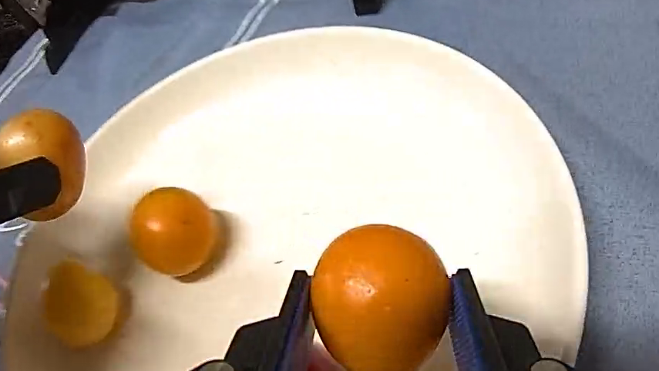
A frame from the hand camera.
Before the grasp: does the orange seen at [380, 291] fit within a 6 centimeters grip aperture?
Yes

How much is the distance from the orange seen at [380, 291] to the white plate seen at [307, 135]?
Approximately 13.5 centimeters

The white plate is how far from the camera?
Approximately 22.5 centimeters

